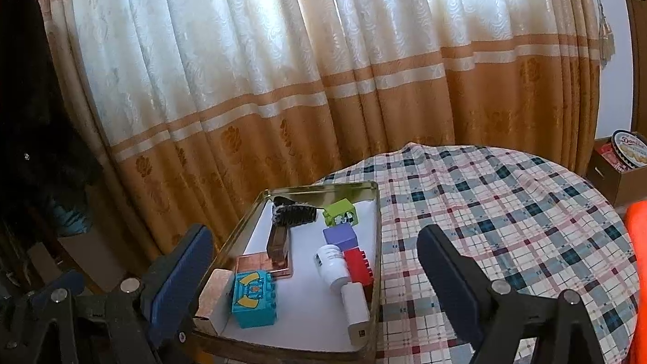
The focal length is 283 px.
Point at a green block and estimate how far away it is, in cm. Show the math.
Pixel: (338, 211)
Opposite edges: (324, 218), (355, 210)
Size in pixels = sqrt((355 - 324)^2 + (218 - 210)^2) = 32 px
Real size: about 4.7 cm
Depth = focal length * real size / size in pixels = 283 * 4.7 / 32 = 41.6 cm
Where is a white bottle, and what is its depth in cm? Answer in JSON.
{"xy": [331, 264], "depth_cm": 29.7}
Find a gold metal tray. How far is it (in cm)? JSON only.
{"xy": [291, 354], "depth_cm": 18.8}
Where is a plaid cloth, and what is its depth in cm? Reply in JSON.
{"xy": [494, 227], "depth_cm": 31.3}
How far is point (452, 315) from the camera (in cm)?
7.1
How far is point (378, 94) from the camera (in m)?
0.71
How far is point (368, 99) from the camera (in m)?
0.71
